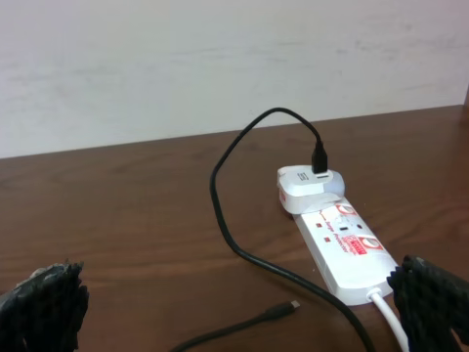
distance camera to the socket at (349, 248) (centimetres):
30
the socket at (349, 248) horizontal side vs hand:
right
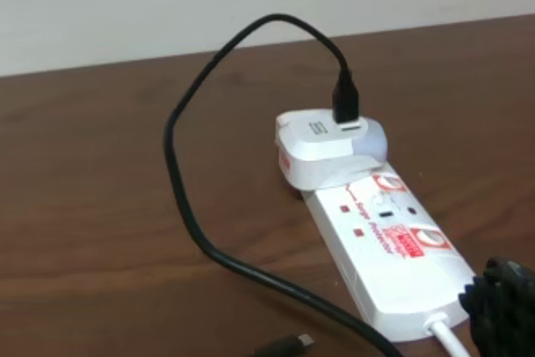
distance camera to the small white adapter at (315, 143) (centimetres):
34
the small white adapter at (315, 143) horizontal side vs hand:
right
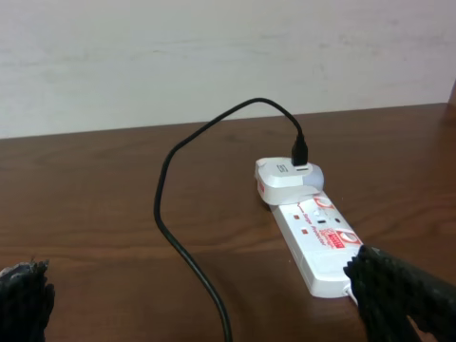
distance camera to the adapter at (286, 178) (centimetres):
33
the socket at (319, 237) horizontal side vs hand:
right
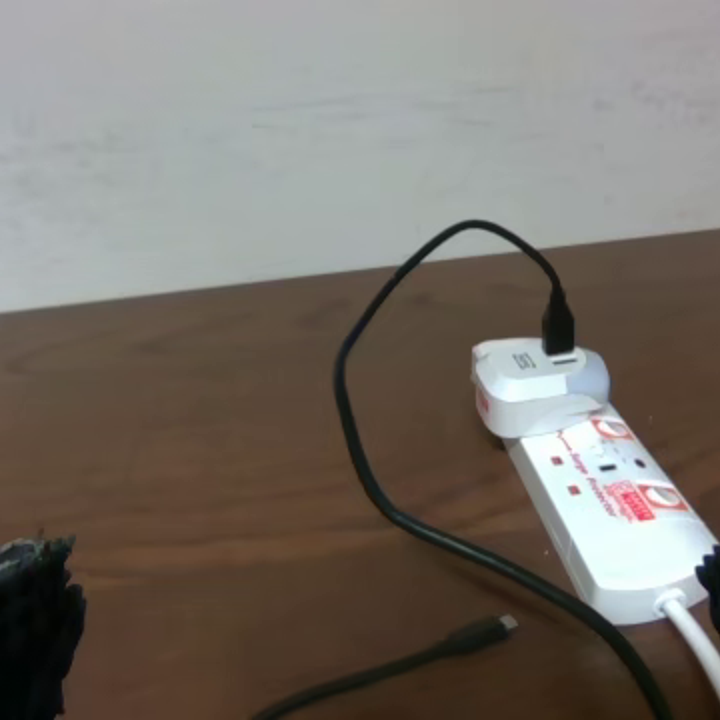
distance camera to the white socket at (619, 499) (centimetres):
30
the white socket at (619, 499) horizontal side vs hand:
right
